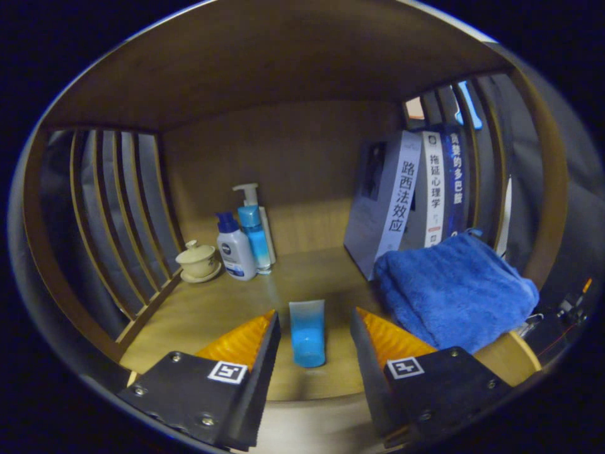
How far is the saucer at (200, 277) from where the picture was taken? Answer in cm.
I'd say 34.1 cm.
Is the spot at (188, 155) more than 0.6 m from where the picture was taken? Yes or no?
no
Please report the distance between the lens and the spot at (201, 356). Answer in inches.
Looks like 2.9 in.
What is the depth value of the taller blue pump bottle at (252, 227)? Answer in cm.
It's 33.5 cm away.
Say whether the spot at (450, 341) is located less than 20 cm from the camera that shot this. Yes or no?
yes
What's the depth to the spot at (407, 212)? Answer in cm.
Roughly 25.4 cm.
